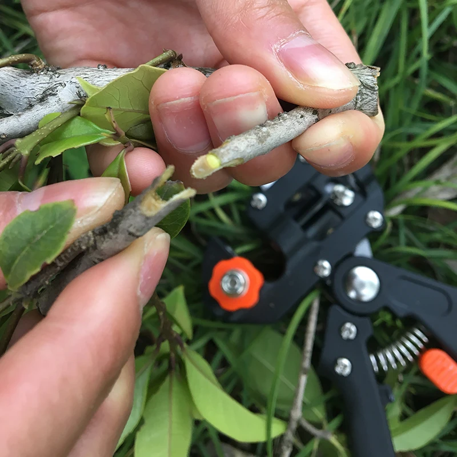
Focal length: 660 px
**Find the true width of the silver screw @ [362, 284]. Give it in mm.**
15

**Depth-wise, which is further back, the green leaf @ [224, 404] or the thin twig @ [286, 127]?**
green leaf

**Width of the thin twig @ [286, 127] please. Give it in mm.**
7

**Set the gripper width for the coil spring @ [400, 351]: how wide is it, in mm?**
10

